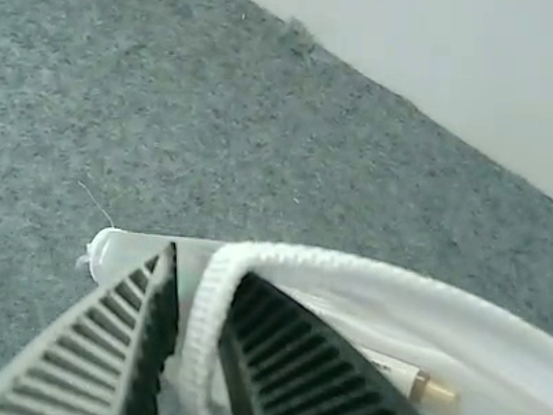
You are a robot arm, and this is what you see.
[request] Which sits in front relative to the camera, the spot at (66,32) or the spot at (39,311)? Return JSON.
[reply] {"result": "spot at (39,311)"}
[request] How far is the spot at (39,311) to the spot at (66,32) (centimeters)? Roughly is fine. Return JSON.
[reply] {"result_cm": 19}
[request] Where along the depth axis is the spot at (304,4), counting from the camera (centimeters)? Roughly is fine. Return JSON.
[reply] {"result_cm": 45}
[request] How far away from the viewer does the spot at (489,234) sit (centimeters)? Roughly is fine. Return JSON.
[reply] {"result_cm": 40}
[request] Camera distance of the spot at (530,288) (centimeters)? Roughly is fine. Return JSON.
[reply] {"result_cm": 38}
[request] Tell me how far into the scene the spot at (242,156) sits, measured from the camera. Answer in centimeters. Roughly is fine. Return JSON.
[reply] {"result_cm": 37}
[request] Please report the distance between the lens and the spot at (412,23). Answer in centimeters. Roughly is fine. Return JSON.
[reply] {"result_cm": 42}
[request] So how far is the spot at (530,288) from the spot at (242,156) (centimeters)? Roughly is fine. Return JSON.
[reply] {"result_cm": 19}
